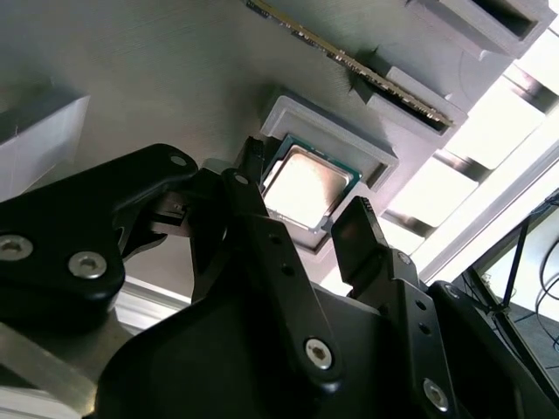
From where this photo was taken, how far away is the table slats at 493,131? About 15.6 centimetres.
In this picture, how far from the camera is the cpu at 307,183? Depth: 14.8 centimetres.
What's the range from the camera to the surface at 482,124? 15.4 centimetres, roughly.
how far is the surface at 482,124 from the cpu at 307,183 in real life About 8.4 centimetres apart.
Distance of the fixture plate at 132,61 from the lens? Around 13.3 centimetres.
